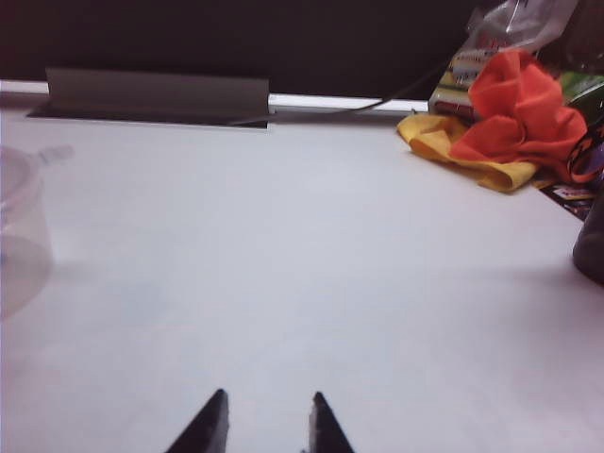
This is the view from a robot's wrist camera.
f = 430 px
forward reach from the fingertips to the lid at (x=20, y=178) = 21.7cm.
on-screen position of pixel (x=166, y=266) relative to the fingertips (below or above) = Above.
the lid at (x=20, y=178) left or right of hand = Left.
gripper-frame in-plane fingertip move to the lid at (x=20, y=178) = Left 20.4cm, down 5.3cm.
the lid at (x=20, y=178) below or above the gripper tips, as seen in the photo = Above.
